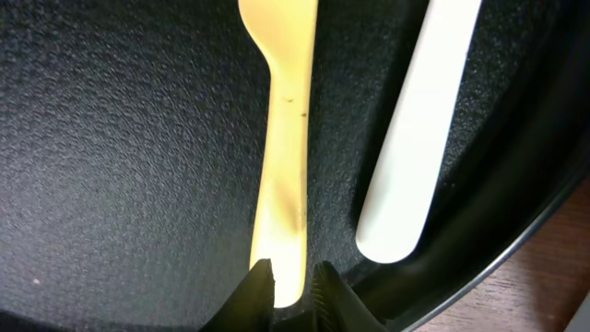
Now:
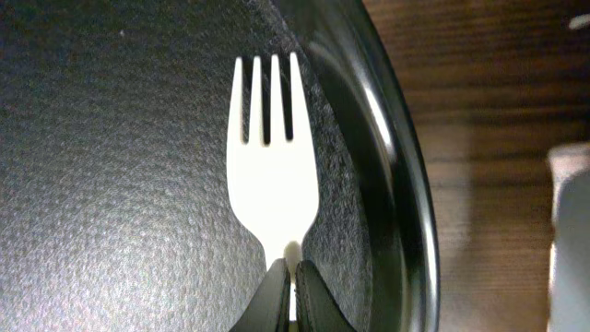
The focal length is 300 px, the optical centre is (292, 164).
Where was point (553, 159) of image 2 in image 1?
out of view
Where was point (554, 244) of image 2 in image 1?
out of view
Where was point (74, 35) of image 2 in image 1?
out of view
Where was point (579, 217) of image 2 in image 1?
out of view
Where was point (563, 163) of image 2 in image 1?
out of view
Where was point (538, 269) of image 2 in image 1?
out of view
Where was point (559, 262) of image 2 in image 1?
out of view
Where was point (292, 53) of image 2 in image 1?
out of view
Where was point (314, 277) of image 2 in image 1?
on the gripper
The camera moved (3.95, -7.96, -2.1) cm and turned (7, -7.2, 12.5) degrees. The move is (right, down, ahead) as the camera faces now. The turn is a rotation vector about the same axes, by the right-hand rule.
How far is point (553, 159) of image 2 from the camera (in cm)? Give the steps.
In image 1: out of view, so can't triangulate
Estimated depth ≈ 8.6 cm
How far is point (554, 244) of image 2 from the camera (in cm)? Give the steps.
In image 1: out of view, so can't triangulate
Estimated depth ≈ 9.3 cm
